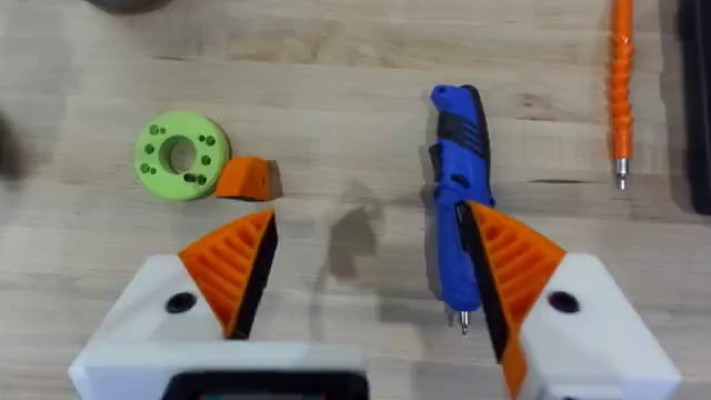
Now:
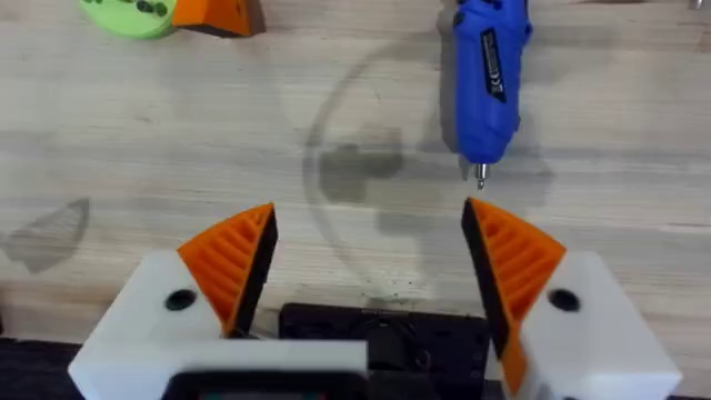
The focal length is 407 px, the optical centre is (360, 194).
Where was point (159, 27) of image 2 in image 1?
[197, 192]
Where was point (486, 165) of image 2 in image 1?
[467, 312]
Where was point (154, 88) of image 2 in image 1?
[183, 239]
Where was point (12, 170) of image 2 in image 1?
[38, 309]
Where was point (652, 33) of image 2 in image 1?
[591, 205]
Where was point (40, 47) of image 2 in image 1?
[94, 204]
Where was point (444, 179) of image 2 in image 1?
[432, 325]
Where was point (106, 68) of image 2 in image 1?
[145, 222]
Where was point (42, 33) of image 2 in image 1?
[99, 194]
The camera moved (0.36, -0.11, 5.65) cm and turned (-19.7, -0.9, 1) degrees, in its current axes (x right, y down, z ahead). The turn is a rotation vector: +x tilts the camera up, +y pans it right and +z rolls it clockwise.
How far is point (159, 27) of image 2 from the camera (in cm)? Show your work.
Match in image 1: (197, 192)
Lens distortion: small
With the camera's turn undone = (197, 192) rotated by (19.7, 0.9, -1) degrees = (193, 50)
Shift in x = 193 - 159 = 34 px
Pixels from centre = 193 - 360 = -167 px
Depth = (focal length * move right - pixels from centre * move ahead) / shift = (407 * 0.36 - (-167) * 5.65) / 34 = (146.52 - (-943.55)) / 34 = 1090.07 / 34 = 32.1 cm
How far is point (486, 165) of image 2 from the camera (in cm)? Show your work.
Match in image 1: (467, 312)
Lens distortion: small
With the camera's turn undone = (467, 312) rotated by (19.7, 0.9, -1) degrees = (471, 167)
Shift in x = 471 - 486 = -15 px
Pixels from centre = 471 - 360 = 111 px
Depth = (focal length * move right - pixels from centre * move ahead) / shift = (407 * 0.36 - 111 * 5.65) / (-15) = (146.52 - 627.15) / (-15) = -480.63 / (-15) = 32.0 cm
